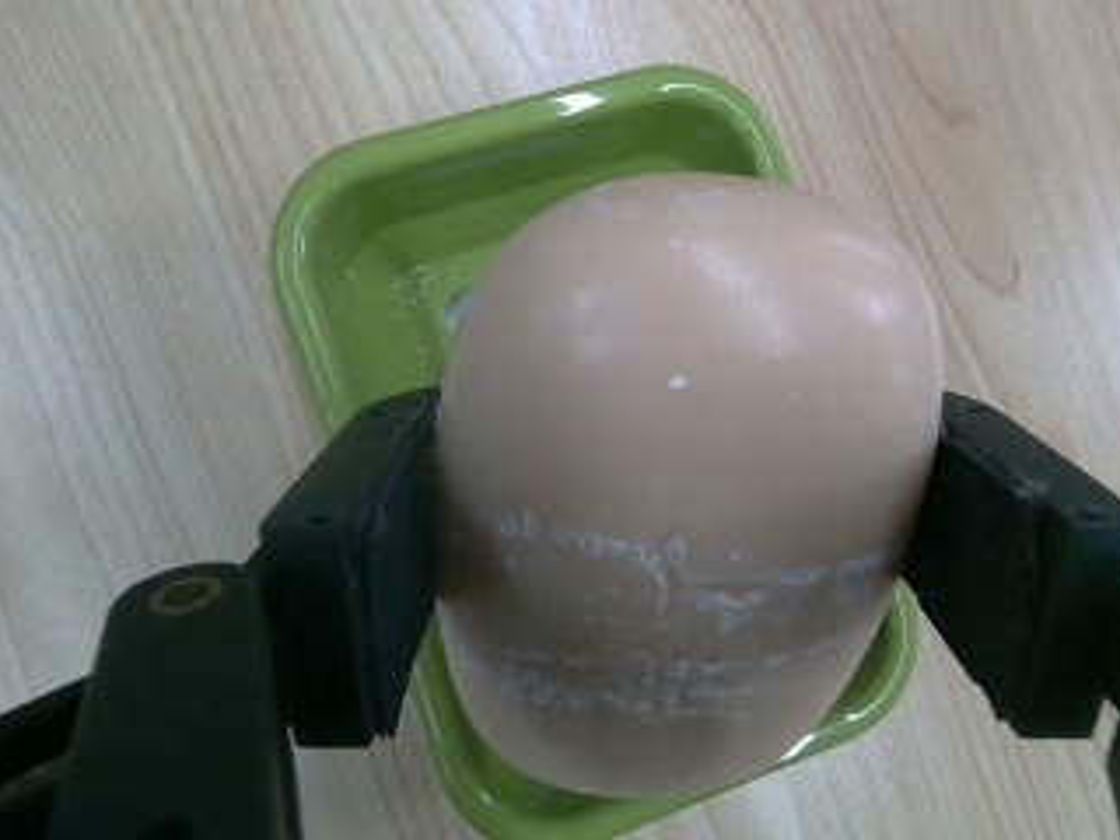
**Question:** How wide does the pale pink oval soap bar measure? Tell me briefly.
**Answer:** About 54 mm across.

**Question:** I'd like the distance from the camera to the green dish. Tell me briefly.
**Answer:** Somewhere near 140 mm.

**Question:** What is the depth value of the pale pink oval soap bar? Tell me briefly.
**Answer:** Estimated at 74 mm.

